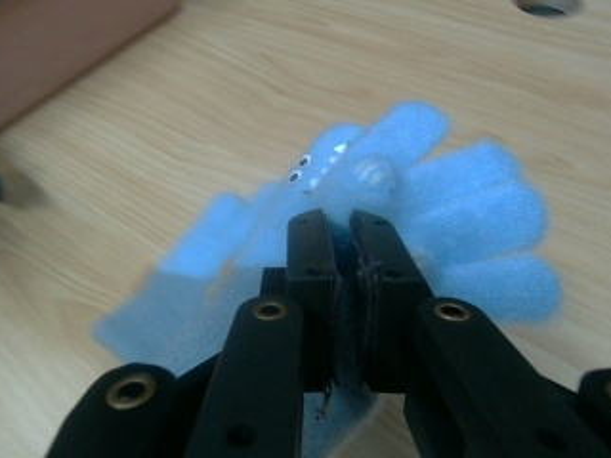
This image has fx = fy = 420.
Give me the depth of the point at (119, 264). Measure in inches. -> 8.9 in
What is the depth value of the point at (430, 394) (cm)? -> 6.7 cm
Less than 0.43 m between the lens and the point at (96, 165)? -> yes
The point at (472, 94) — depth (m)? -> 0.279 m
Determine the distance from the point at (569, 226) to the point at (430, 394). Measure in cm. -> 19.1 cm
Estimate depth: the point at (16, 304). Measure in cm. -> 21.7 cm
